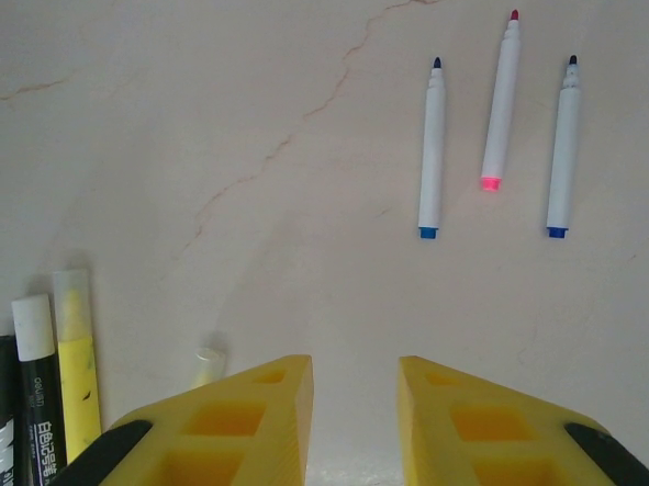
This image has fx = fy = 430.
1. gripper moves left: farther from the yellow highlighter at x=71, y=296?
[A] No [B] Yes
A
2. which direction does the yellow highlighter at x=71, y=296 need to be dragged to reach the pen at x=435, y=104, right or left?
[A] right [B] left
A
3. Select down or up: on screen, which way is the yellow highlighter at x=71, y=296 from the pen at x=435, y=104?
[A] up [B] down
B
